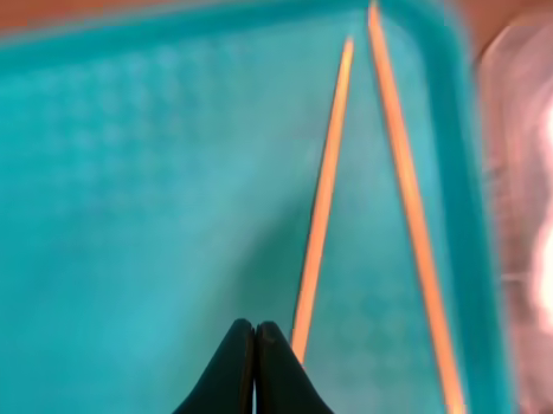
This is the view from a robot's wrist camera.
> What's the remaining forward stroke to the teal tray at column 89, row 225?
The teal tray at column 89, row 225: 10.9 cm.
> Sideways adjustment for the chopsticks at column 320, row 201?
3.2 cm right to line up with the chopsticks at column 320, row 201.
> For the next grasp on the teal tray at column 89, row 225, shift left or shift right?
Left.
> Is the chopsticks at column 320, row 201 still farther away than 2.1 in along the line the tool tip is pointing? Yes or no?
yes
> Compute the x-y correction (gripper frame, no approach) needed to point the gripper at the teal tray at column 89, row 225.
Aligning the claw with the teal tray at column 89, row 225 in the gripper's own frame takes 8.9 cm left and 3.0 cm down.
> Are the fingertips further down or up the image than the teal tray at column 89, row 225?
The fingertips are further down in the image.
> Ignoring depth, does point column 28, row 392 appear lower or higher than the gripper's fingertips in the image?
In the image, point column 28, row 392 appears lower than the gripper's fingertips.
